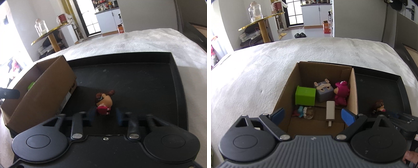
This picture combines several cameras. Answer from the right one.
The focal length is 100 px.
the glossy green block at (305, 95) span across: 4.8 centimetres
camera depth of the open cardboard box at (353, 90): 19.6 centimetres
